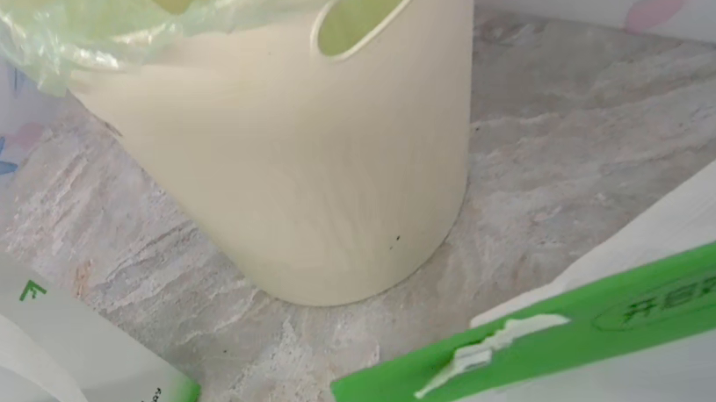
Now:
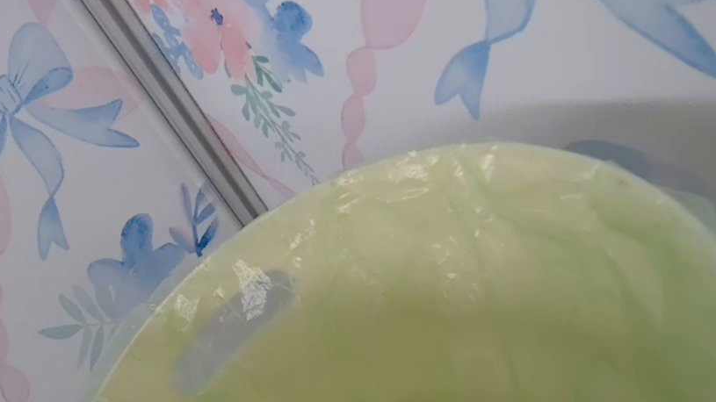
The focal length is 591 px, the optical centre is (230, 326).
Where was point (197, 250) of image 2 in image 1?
out of view
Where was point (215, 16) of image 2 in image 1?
out of view
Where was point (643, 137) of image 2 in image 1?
out of view
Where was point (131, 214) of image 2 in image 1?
out of view
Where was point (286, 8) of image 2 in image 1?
out of view
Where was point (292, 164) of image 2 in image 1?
out of view
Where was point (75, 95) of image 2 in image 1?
out of view
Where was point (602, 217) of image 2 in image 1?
out of view
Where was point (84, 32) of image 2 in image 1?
out of view
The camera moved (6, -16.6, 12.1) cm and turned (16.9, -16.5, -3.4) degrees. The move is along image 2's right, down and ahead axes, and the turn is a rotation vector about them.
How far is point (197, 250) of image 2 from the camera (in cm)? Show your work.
Same point in image 1: out of view, so can't triangulate
Estimated depth ≈ 71.3 cm
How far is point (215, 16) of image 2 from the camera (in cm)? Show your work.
Same point in image 1: out of view, so can't triangulate
Estimated depth ≈ 49.6 cm
